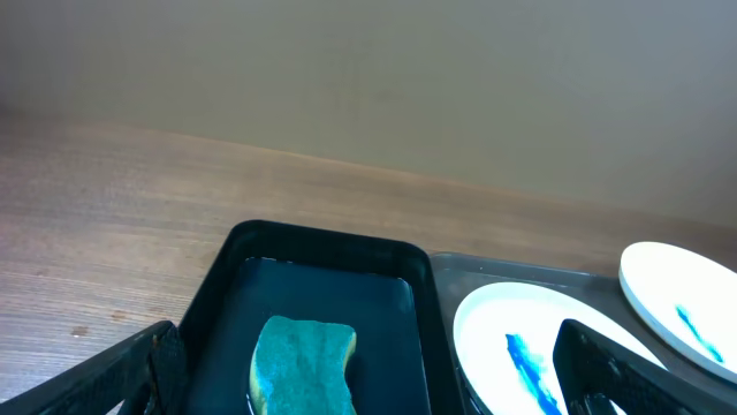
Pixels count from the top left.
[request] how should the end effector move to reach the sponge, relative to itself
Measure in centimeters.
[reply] Left 4.3 centimeters, down 12.4 centimeters, forward 10.1 centimeters.
